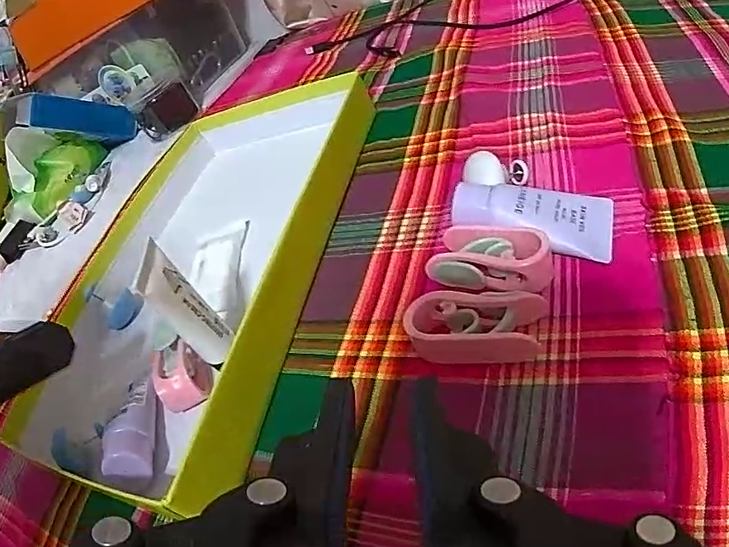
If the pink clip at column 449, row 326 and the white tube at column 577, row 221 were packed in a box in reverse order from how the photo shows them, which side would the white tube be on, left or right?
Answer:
left
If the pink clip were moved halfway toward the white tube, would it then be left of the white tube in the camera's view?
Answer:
yes
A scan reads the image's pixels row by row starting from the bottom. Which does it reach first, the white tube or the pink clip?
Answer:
the pink clip
